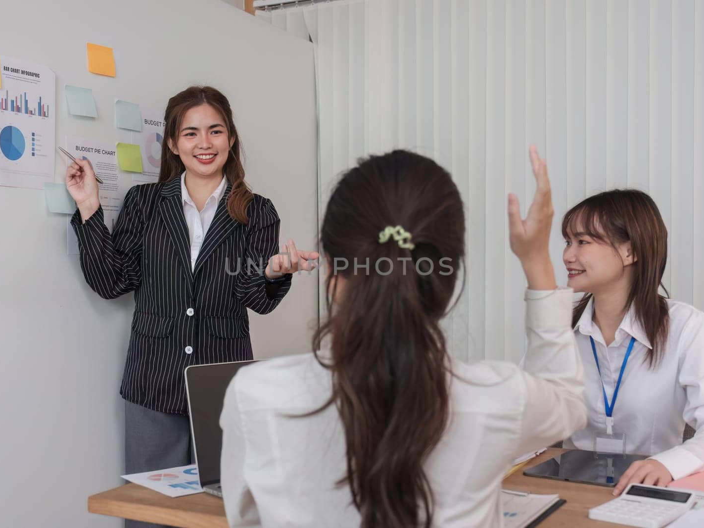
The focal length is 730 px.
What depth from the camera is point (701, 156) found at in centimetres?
317

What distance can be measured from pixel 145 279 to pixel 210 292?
0.24m

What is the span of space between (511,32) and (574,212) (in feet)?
5.26

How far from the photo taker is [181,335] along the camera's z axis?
2.43 m

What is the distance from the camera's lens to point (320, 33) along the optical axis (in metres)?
3.93

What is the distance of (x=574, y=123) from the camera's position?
11.2ft

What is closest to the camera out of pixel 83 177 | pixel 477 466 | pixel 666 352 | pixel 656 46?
pixel 477 466

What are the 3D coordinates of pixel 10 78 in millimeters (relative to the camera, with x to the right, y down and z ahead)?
(-1054, -571, 2237)

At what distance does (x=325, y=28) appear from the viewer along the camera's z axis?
3924 millimetres

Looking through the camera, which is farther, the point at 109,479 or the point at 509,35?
the point at 509,35

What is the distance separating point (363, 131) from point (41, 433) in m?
2.25

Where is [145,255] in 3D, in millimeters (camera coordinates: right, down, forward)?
(-705, -30, 2488)

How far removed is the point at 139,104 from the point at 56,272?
74cm

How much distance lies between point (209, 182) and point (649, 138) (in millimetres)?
1959

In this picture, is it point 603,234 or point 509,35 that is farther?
point 509,35

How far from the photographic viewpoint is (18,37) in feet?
7.46

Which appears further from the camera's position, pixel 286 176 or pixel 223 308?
pixel 286 176

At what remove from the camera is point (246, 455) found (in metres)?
1.06

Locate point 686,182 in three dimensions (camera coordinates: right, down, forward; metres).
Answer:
(1.44, -0.35, 3.19)

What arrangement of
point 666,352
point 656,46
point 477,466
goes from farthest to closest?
point 656,46
point 666,352
point 477,466

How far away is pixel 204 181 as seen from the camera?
2594 millimetres

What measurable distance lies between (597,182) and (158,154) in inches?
76.6

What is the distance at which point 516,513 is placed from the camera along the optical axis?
1390 mm
